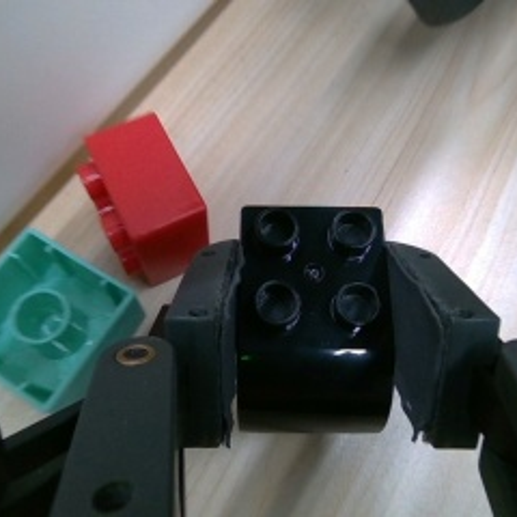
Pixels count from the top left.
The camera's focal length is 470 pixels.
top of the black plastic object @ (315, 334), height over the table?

3.7 centimeters

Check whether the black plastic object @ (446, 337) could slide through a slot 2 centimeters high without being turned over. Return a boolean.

False

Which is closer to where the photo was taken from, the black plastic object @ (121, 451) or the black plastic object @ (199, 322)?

The black plastic object @ (121, 451)

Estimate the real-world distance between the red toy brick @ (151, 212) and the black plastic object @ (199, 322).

3.5 centimeters

